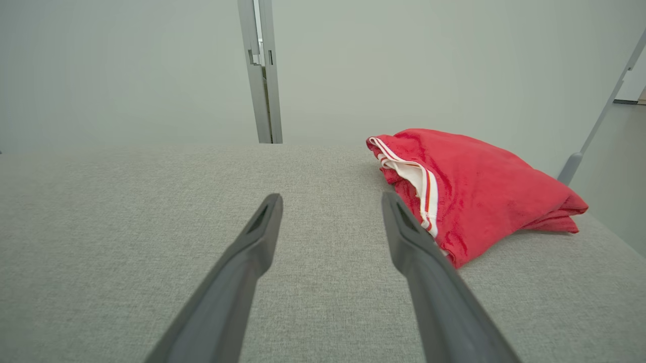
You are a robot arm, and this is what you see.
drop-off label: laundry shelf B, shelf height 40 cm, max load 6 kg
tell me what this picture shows a robot gripper facing a grey surface with a crumpled red piece of fabric on it.
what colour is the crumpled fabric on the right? mostly red
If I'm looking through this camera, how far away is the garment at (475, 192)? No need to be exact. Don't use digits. two hundred fifty-three millimetres
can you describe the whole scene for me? a bunched-up red cloth item with a white striped edge lies on the right side of a grey textured surface. two dark gripper fingers reach in from the bottom, and the rest of the surface looks clear. behind it there's a pale panel with a metal strip running up it.
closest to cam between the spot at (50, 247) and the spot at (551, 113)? the spot at (50, 247)
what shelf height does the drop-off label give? the label gives a shelf height of 40 cm.
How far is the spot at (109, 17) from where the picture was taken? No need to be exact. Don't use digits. six hundred nine millimetres
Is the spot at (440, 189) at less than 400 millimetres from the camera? yes
